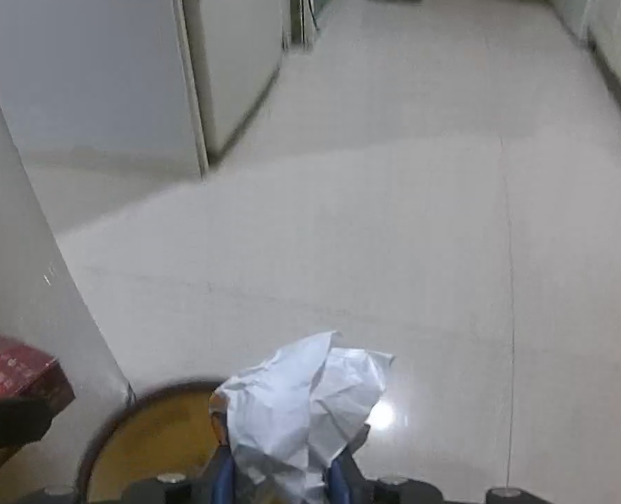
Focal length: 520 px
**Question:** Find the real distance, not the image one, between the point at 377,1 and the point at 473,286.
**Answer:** 1.56 metres

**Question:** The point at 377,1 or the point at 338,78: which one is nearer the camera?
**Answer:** The point at 338,78

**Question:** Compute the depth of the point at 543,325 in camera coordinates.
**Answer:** 0.88 metres

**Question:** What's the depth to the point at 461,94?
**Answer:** 1.45 metres

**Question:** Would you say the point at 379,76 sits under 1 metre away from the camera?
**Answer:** No

